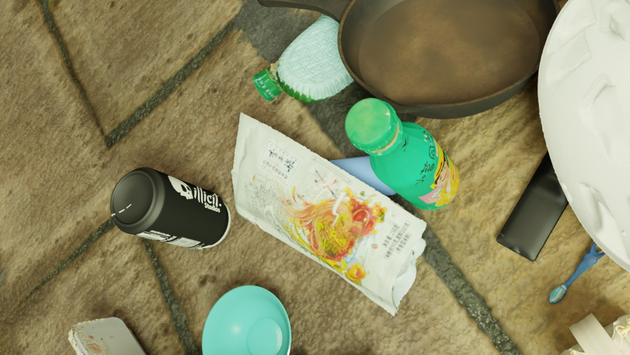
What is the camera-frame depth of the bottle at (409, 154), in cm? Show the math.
Edges: (350, 108), (452, 199)
Actual span across the line of sight ≈ 13.7 cm
Span in the image = √((452 - 350)² + (199 - 108)²) = 137 px
Focal length ≈ 570 px
Distance from the camera = focal length × actual span / span in the image = 570 × 13.7 / 137 = 57.0 cm
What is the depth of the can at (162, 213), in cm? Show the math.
Edges: (112, 191), (228, 229)
Actual span across the line of sight ≈ 15.4 cm
Span in the image = √((228 - 112)² + (229 - 191)²) = 122 px
Distance from the camera = focal length × actual span / span in the image = 570 × 15.4 / 122 = 72.0 cm
